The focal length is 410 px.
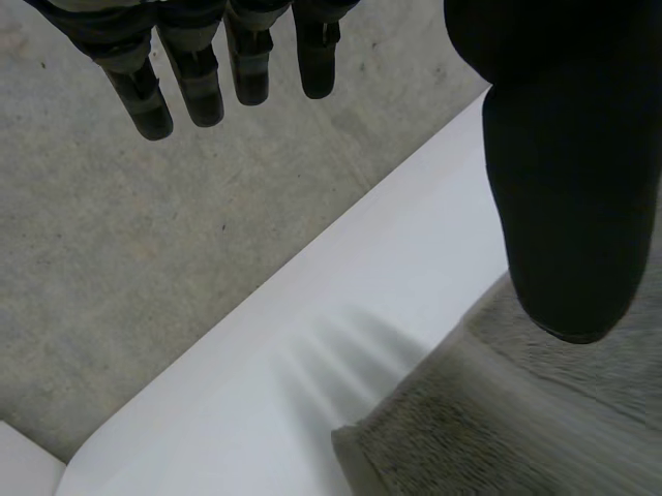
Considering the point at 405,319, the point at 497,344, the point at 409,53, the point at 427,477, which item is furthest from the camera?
the point at 409,53

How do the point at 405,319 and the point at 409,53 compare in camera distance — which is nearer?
the point at 405,319

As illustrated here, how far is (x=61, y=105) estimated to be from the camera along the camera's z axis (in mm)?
476

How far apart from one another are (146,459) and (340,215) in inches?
15.70

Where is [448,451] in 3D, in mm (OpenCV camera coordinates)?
(55, 95, 191)

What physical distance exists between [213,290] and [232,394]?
22.2cm

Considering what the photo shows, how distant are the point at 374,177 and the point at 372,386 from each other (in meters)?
0.427

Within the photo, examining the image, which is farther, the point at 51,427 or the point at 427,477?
the point at 51,427

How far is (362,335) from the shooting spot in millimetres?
321

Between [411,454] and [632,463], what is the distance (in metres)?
0.093

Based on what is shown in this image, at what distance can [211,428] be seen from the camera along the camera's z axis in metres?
0.351

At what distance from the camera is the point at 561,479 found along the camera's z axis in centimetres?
15.4

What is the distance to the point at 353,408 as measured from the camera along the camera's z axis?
26.0cm

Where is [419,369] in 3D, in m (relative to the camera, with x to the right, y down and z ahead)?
(0.054, 0.073, 0.249)

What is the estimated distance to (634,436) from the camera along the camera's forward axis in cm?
15.1

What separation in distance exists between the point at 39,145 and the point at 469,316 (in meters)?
0.510

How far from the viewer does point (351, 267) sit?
0.441 meters

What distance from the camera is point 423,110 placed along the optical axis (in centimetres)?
65.2

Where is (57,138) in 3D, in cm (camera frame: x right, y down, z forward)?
(-32.7, -13.4, 47.9)

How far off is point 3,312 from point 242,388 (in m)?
0.334

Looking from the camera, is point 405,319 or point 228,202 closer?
point 405,319

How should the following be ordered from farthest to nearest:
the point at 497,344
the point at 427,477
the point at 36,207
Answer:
the point at 36,207 → the point at 497,344 → the point at 427,477

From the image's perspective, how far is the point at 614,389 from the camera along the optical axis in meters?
0.168
